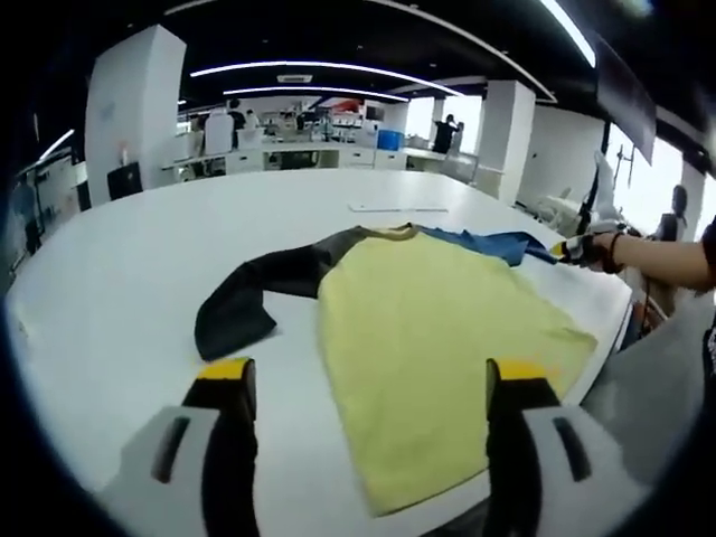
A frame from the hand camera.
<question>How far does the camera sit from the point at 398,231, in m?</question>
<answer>Looks like 0.482 m.</answer>
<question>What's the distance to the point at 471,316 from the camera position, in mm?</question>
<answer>I'd say 283 mm.</answer>
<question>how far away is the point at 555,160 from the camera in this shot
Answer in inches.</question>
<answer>The depth is 136.6 in.</answer>
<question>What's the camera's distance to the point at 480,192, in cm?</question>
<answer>101.1 cm or so.</answer>
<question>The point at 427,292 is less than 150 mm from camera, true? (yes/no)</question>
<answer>no</answer>
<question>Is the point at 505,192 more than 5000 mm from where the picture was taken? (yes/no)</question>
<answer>no</answer>
